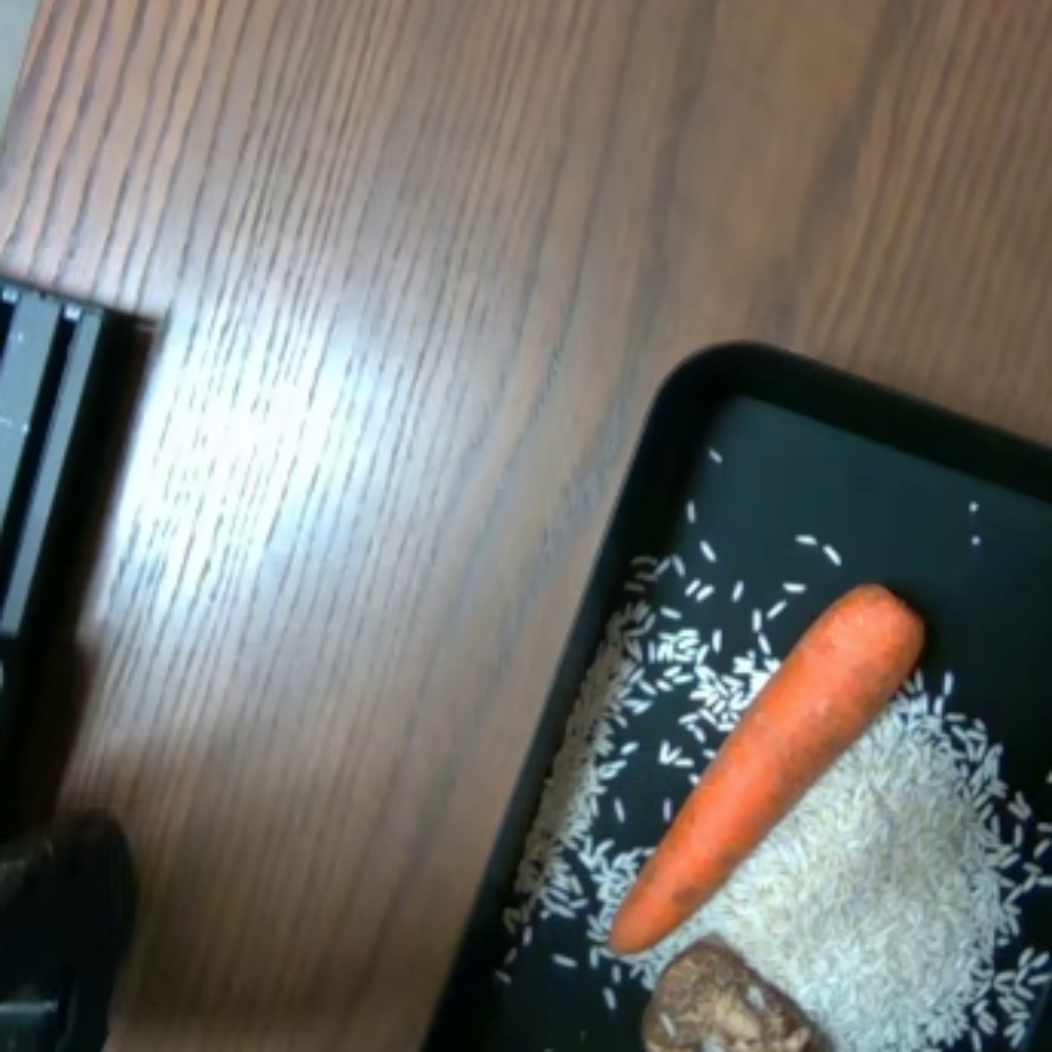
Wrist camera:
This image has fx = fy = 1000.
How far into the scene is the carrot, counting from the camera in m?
Seen from the camera, the carrot lies at a depth of 0.277 m.

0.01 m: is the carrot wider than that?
yes

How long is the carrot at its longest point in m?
The span of the carrot along its longest direction is 0.136 m.

